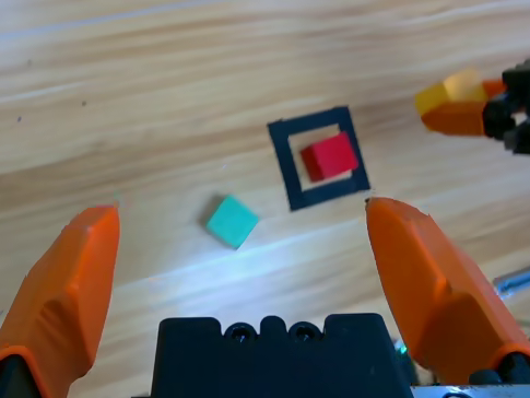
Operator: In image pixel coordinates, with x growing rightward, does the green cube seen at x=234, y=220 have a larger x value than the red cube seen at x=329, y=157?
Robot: no
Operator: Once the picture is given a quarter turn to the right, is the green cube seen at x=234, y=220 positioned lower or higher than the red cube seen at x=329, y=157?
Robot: higher
